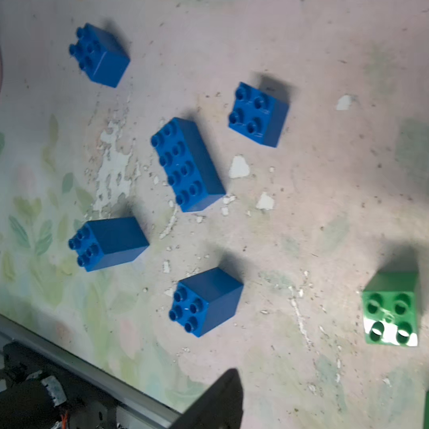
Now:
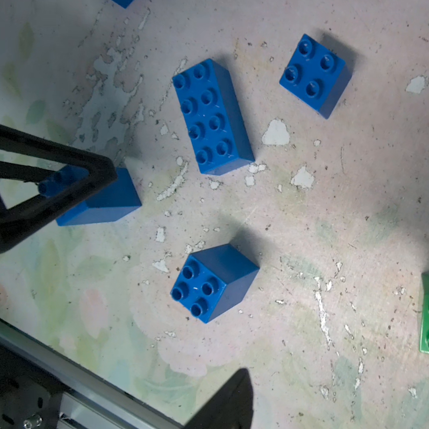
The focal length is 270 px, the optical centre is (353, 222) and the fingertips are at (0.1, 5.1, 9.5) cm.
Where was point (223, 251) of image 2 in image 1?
[212, 274]
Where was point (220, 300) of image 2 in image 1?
[208, 316]
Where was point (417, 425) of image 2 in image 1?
[395, 412]
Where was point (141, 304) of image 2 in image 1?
[161, 327]
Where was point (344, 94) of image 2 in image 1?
[286, 123]
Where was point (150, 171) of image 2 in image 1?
[151, 215]
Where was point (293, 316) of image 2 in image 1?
[276, 323]
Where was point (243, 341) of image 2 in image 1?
[241, 350]
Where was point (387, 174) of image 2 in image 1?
[332, 186]
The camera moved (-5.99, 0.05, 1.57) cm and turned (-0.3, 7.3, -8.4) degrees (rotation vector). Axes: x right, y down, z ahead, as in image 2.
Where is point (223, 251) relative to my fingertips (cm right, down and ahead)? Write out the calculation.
Match in image 1: (212, 274)
Lens distortion: small
Corrected for the turn = (212, 274) rotated by (0.3, -7.3, 8.4) degrees = (158, 251)
Shift in x = 158 - 223 = -65 px
Pixels from centre = 158 - 353 = -195 px
Depth = (focal length * move right - pixels from centre * move ahead) / shift = (270 * (-5.99) - (-195) * 1.57) / (-65) = (-1617.3 - (-306.15)) / (-65) = -1311.15 / (-65) = 20.2 cm
Right of the camera: about -9.7 cm
Down from the camera: about 2.0 cm
Offset = (right, down, depth) - fingertips = (-9.7, 2.0, 20.2) - (0.1, 5.1, 9.5) = (-9.8, -3.1, 10.7) cm
Between the fingers? no
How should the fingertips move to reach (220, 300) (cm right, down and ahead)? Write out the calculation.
Match in image 1: (208, 316)
Lens distortion: small
Corrected for the turn = (208, 316) rotated by (0.3, -7.3, 8.4) degrees = (147, 296)
Shift in x = 147 - 220 = -73 px
Pixels from centre = 147 - 353 = -206 px
Depth = (focal length * move right - pixels from centre * move ahead) / shift = (270 * (-5.99) - (-206) * 1.57) / (-73) = (-1617.3 - (-323.42)) / (-73) = -1293.88 / (-73) = 17.7 cm
Right of the camera: about -8.8 cm
Down from the camera: about 4.8 cm
Offset = (right, down, depth) - fingertips = (-8.8, 4.8, 17.7) - (0.1, 5.1, 9.5) = (-8.9, -0.3, 8.2) cm
Between the fingers? no
